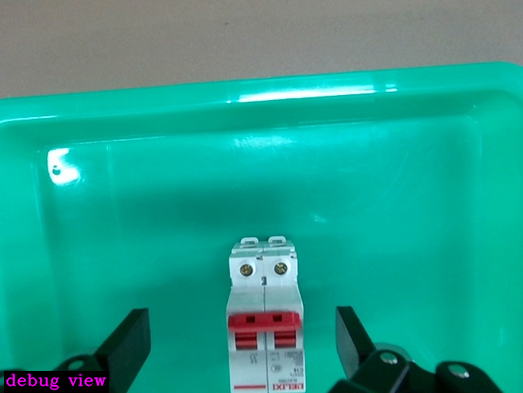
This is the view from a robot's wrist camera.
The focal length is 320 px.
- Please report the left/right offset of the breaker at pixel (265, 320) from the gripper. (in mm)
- 11 mm to the right
